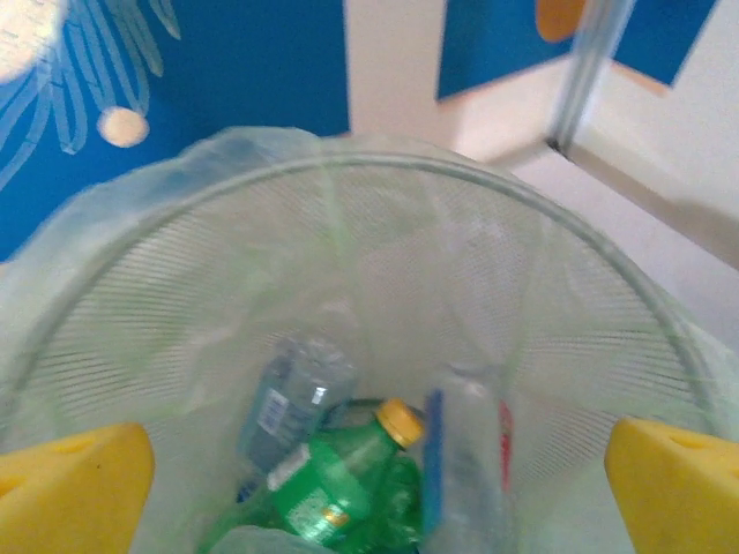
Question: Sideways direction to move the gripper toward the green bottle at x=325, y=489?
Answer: Left

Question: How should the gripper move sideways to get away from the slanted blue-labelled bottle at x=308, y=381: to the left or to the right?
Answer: Right

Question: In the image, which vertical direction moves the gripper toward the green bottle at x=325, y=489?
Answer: Down

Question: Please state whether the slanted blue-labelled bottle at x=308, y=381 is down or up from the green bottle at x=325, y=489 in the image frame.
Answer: Up

